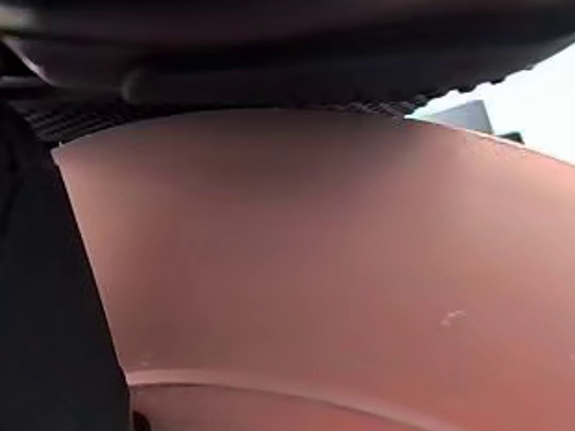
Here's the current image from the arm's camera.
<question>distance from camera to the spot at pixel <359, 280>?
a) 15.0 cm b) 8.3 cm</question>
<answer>b)</answer>
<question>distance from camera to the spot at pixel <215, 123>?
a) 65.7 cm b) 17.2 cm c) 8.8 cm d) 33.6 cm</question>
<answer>c)</answer>
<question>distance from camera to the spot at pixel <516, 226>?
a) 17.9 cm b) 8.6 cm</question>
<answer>b)</answer>
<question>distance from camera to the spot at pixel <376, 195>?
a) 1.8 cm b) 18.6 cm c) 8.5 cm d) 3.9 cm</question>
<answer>c)</answer>
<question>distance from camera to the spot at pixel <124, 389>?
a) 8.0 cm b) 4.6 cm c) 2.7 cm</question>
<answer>a)</answer>
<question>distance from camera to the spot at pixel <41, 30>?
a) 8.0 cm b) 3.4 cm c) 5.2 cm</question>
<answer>c)</answer>
